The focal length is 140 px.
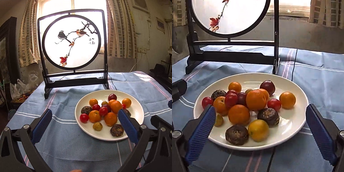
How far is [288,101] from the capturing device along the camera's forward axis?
11.81 inches

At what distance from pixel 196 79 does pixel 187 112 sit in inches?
6.17

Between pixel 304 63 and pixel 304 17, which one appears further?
pixel 304 17

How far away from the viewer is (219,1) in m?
0.391

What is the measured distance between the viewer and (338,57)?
55.5 cm

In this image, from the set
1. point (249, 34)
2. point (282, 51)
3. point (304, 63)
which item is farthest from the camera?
point (249, 34)

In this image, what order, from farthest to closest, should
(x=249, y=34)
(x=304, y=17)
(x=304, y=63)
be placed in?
(x=249, y=34) > (x=304, y=17) > (x=304, y=63)

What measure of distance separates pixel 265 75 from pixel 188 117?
240 mm

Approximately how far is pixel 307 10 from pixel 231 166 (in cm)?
109.7

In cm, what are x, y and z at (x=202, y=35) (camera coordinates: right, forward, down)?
(-55.8, 123.3, -48.9)

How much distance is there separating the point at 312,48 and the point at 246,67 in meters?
0.769

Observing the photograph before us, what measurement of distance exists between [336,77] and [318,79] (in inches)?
3.05

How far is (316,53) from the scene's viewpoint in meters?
0.599

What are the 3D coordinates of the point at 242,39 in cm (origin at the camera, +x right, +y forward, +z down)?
(-14.0, 119.3, -41.6)

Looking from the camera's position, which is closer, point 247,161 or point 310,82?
point 247,161

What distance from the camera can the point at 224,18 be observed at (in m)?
0.423

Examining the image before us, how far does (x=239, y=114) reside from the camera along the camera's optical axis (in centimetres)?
26.1

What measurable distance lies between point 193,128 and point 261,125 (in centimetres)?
16.2

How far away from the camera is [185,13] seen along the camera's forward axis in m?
0.979

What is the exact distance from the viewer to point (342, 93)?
351 millimetres

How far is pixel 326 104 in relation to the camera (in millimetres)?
321

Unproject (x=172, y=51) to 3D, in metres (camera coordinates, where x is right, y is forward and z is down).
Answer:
(-0.815, 1.106, -0.300)

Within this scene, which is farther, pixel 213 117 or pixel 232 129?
pixel 232 129
